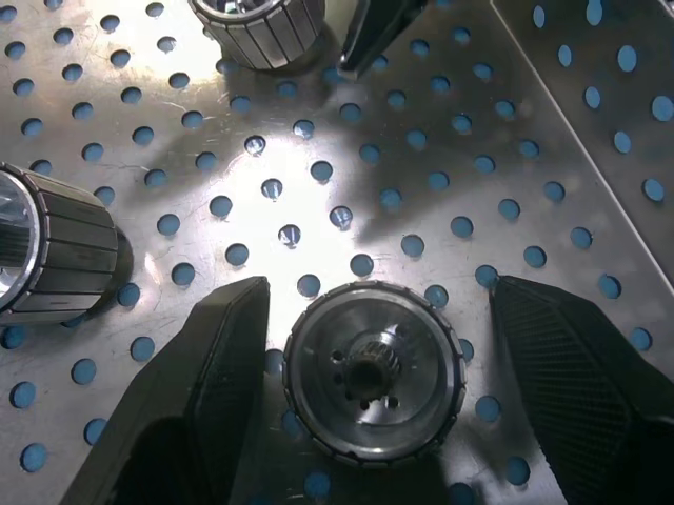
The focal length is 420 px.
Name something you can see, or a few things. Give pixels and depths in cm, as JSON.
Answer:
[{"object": "upright roller", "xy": [374, 370], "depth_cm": 7.8}]

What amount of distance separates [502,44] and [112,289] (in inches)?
5.33

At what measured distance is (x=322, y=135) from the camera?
120 millimetres

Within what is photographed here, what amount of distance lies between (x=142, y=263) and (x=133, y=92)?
5.6cm

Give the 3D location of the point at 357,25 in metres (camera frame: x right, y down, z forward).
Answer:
(0.004, -0.047, 0.083)

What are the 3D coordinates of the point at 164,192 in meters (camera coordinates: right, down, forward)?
(-0.049, -0.018, 0.116)

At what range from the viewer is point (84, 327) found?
0.345 feet

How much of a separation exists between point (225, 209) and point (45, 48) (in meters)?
0.084

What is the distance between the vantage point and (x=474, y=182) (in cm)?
11.6

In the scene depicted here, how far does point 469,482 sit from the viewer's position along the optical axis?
9.5cm

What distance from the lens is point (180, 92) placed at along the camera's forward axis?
0.409ft

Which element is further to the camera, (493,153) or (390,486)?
(493,153)

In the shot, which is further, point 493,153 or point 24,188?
point 493,153

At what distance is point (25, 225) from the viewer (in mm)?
92

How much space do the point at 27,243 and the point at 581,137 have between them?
0.145 m

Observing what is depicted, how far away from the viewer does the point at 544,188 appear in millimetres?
115

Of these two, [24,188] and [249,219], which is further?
[249,219]

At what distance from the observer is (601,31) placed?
10.7 centimetres
